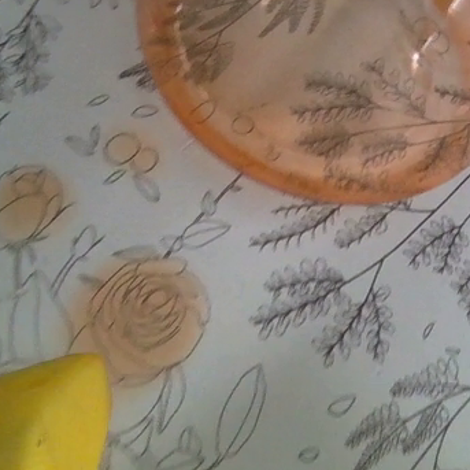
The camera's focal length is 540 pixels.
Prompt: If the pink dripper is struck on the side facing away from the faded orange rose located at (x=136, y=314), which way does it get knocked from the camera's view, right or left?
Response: left

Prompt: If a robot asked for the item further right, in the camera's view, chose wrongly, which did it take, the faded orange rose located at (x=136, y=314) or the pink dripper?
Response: the faded orange rose

